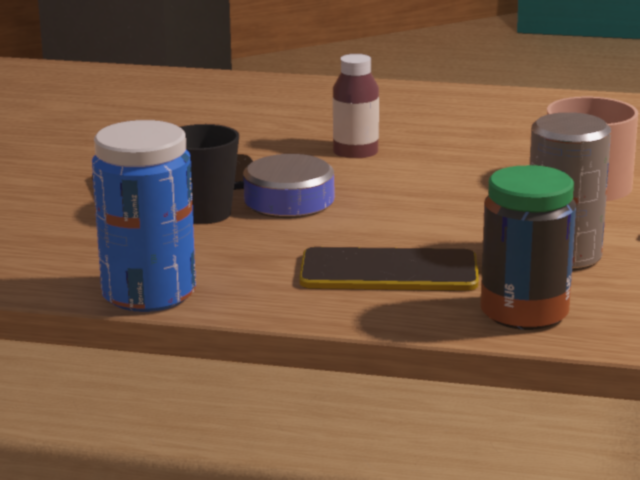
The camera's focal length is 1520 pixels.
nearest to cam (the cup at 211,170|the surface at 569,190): the surface at 569,190
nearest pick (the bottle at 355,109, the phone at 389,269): the phone
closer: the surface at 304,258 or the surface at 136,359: the surface at 304,258
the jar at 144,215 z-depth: 1.18 m
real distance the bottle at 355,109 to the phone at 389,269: 0.29 m
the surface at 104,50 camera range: 3.38 m
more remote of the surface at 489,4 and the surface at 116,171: the surface at 489,4
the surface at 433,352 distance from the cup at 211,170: 0.31 m
